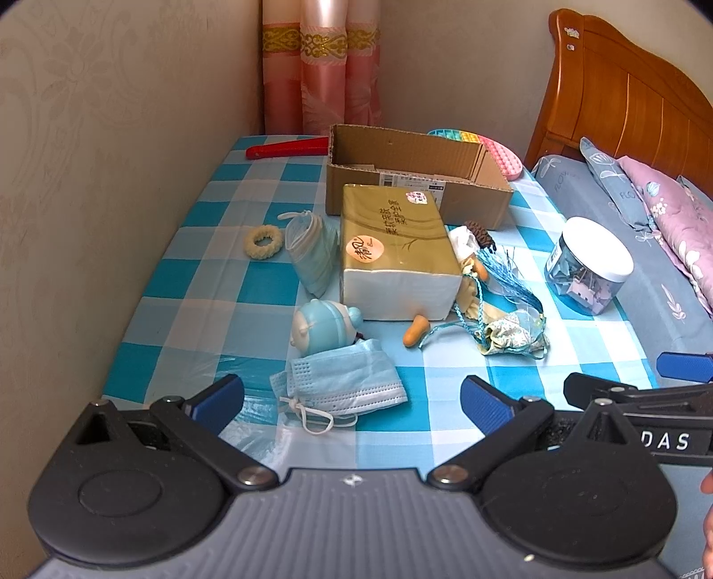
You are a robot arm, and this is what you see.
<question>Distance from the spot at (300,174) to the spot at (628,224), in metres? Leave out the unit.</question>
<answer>0.948</answer>
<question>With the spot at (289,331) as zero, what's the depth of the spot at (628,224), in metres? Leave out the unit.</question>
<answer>0.445</answer>
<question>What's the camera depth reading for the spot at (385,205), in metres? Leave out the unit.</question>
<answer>0.304</answer>
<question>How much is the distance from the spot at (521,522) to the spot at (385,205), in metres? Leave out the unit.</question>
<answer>0.291</answer>
